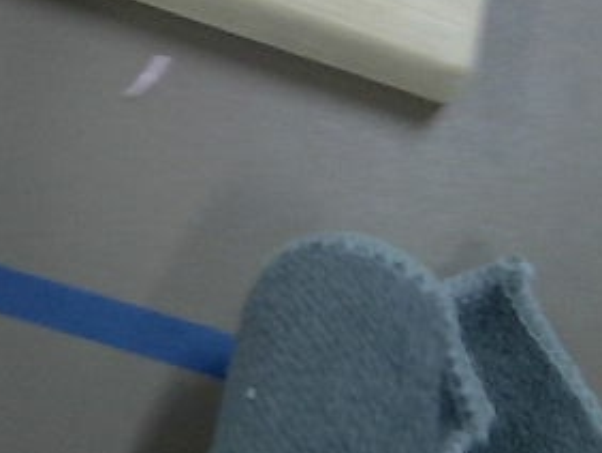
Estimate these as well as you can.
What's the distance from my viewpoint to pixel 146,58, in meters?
Looks like 0.236 meters.

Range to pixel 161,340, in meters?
Estimated at 0.215 meters.

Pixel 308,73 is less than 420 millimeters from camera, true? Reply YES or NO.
YES

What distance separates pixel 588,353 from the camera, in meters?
About 0.237 meters from the camera.

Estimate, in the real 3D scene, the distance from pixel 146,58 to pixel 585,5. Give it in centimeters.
Somewhere around 12.2 centimeters.

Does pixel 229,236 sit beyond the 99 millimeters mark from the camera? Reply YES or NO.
YES

